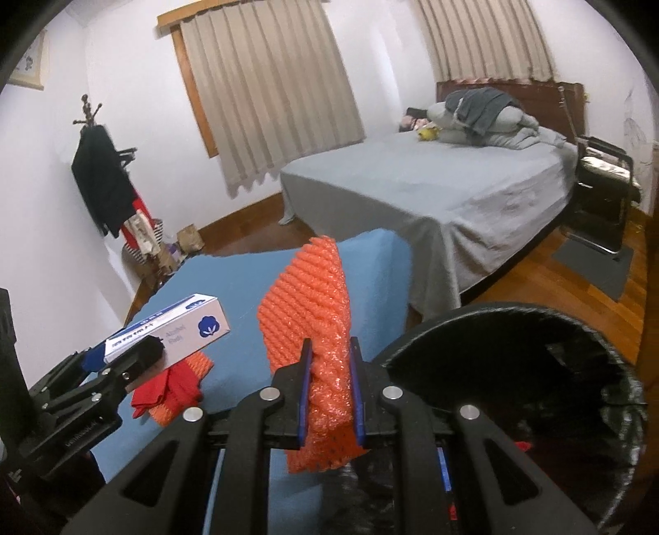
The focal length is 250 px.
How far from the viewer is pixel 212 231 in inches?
93.90

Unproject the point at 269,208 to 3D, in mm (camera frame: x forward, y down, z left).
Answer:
(2515, -747, 632)

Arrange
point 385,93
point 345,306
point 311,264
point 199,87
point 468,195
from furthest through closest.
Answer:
point 385,93 → point 199,87 → point 468,195 → point 311,264 → point 345,306

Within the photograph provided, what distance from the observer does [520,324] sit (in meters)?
0.24

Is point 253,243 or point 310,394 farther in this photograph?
point 253,243

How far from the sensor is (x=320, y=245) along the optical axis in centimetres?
18.2

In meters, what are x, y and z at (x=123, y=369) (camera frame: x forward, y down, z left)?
(0.108, 0.054, 0.125)

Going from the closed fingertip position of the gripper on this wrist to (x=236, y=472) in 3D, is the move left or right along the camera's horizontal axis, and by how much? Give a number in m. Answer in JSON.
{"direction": "left", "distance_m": 0.023}

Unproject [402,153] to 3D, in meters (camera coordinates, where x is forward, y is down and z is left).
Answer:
(1.379, -0.787, -0.450)

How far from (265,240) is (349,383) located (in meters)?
2.04

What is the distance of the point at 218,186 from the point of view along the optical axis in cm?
223.8

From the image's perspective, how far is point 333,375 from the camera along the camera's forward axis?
0.10m

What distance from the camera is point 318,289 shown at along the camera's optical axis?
0.500 ft

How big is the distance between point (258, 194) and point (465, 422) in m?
2.67

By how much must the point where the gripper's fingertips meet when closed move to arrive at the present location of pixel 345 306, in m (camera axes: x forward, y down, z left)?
(0.006, -0.023, -0.007)

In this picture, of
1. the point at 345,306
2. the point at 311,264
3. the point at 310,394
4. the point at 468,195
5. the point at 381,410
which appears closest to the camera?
the point at 381,410

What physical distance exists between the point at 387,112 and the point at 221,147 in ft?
6.60

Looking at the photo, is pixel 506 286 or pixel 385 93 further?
pixel 385 93

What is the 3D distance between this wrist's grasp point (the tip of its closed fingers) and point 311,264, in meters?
0.07

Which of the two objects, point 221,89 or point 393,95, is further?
point 393,95

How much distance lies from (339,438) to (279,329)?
8.7 centimetres

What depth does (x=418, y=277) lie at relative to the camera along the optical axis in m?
0.80

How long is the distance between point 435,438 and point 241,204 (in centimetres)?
267.9

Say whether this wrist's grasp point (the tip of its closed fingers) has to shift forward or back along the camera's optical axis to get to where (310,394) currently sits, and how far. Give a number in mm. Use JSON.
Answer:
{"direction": "back", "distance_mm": 34}

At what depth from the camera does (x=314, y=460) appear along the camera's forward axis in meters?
0.09

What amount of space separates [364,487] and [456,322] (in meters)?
0.20

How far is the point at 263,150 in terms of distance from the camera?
7.223 feet
